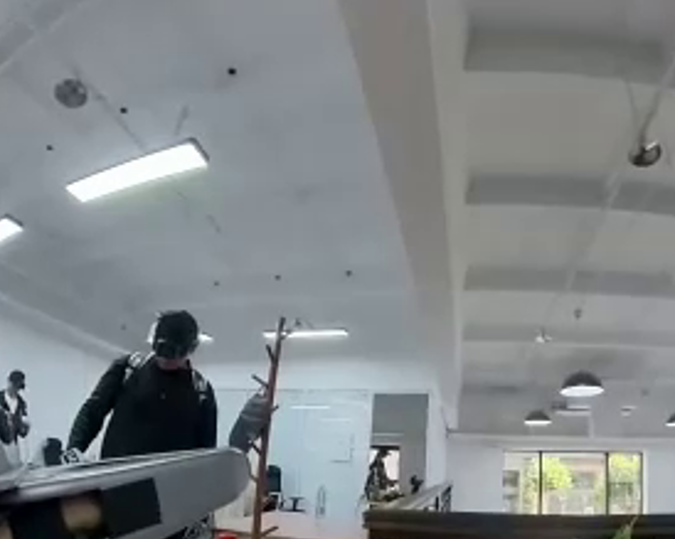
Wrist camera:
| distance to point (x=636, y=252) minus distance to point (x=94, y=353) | -2.39 m |
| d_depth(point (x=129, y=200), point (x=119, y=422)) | 2.68 m |
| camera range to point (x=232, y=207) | 4.25 m |
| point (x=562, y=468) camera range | 4.93 m |
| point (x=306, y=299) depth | 5.68 m |
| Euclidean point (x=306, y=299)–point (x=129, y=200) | 2.67 m |
